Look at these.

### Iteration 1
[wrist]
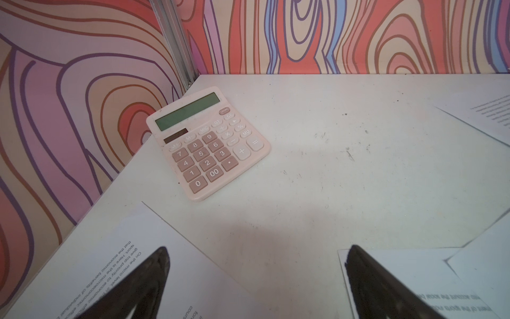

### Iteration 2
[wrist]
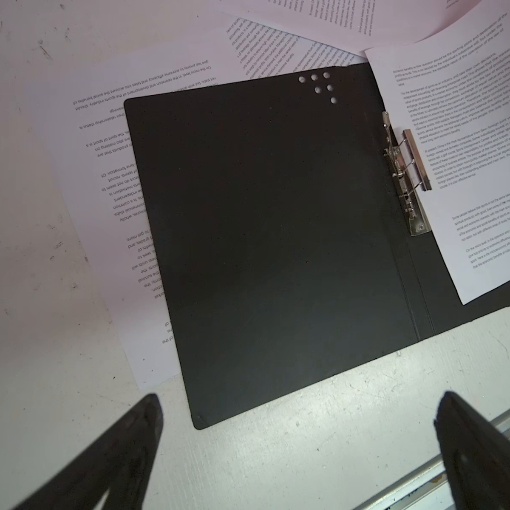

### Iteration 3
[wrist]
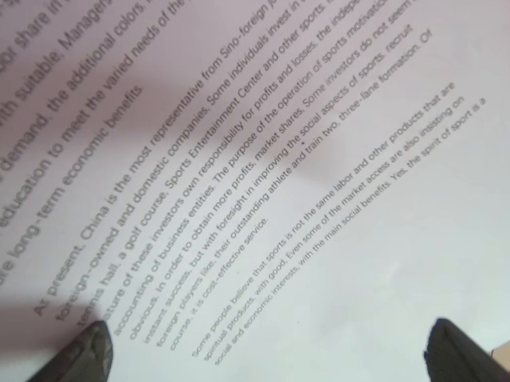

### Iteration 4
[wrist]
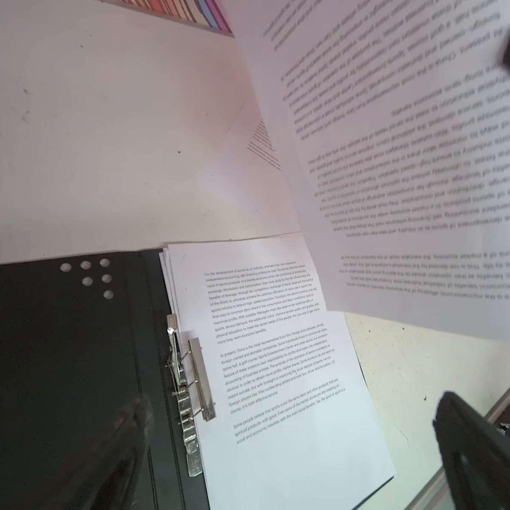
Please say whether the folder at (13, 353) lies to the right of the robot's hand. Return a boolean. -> false
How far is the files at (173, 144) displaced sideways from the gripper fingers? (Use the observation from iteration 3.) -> The arm's lateral step to align the jaws with the files at (173, 144) is 2.7 cm to the left.
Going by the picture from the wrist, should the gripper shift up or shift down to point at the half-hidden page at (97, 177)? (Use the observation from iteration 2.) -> Pointing the TCP at the half-hidden page at (97, 177) means moving it in the image up.
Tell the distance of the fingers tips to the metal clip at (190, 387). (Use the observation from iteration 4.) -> Distance from the claw tips to the metal clip at (190, 387) is estimated at 21.5 cm.
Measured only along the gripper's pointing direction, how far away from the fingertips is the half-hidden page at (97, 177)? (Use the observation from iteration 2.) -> The along-axis distance from the fingertips to the half-hidden page at (97, 177) works out to 21.6 cm.
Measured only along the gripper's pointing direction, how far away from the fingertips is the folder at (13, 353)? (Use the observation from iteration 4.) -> The along-axis distance from the fingertips to the folder at (13, 353) works out to 10.7 cm.
